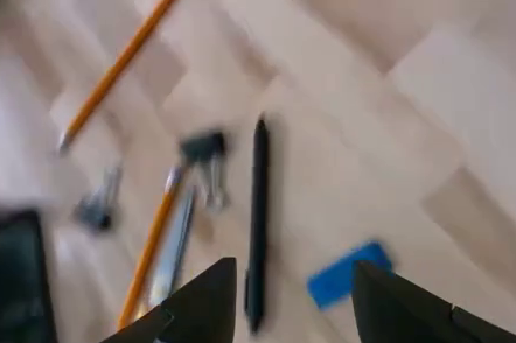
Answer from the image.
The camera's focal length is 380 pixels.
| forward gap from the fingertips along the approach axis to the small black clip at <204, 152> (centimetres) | 17.4 |
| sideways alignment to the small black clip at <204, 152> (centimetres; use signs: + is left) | 5.6 |
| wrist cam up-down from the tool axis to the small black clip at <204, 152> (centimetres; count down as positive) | -0.3 |
